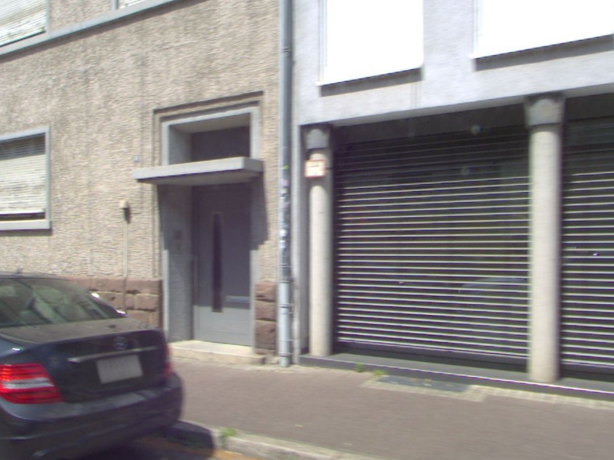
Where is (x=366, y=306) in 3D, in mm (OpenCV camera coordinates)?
(723, 912, 7182)

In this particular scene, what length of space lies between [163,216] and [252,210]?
4.36 ft

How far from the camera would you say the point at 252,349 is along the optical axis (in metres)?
7.58

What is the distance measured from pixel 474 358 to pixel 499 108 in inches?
103

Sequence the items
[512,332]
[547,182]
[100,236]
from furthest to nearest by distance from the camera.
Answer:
[100,236] → [512,332] → [547,182]

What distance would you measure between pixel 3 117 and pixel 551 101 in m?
8.86

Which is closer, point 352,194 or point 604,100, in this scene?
point 604,100

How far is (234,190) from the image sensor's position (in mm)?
8136

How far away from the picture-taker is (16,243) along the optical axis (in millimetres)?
9757

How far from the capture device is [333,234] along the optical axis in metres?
7.29

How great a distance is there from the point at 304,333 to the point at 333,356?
1.44 feet

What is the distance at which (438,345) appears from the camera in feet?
22.1

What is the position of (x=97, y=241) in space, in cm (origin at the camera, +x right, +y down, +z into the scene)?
(-328, 18, 875)

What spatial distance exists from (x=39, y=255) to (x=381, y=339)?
19.7 ft

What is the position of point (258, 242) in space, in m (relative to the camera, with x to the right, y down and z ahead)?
(-0.64, 0.16, 7.41)

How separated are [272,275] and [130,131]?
3216 mm

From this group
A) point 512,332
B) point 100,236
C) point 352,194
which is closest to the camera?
point 512,332

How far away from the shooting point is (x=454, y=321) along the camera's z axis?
21.4ft

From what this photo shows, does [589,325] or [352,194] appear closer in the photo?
[589,325]

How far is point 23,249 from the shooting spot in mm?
9620

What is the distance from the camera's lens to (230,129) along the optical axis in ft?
26.8

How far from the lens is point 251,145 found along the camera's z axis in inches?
313
